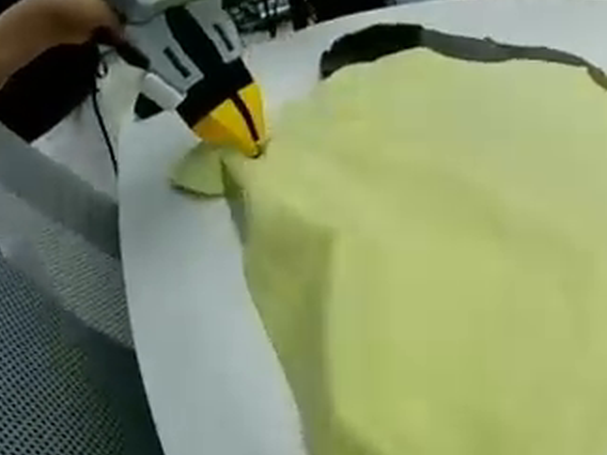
point 559,12 distance to camera ... 54 centimeters
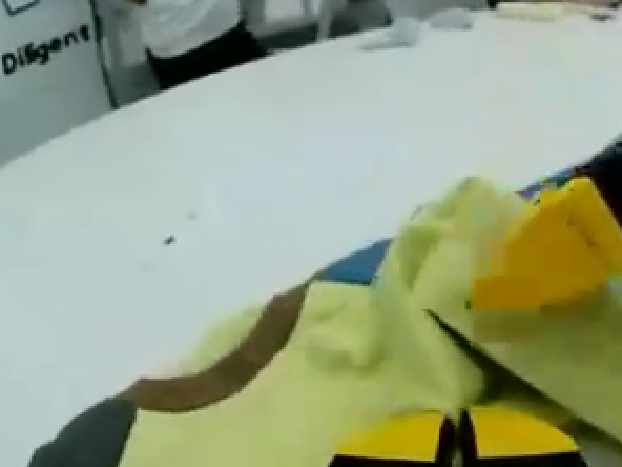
point 360,318 distance to camera ... 22 centimeters
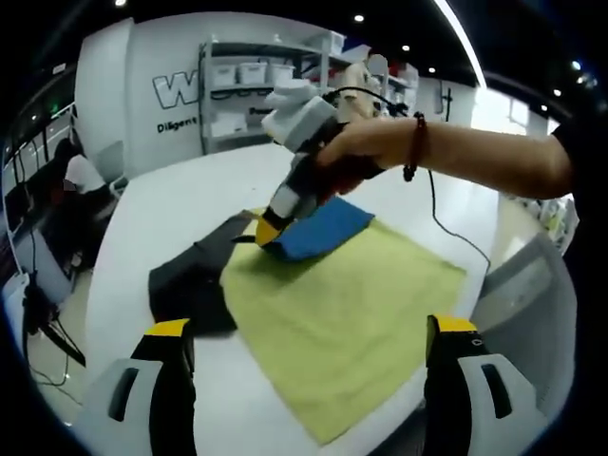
point 251,264 distance to camera ... 31 centimeters
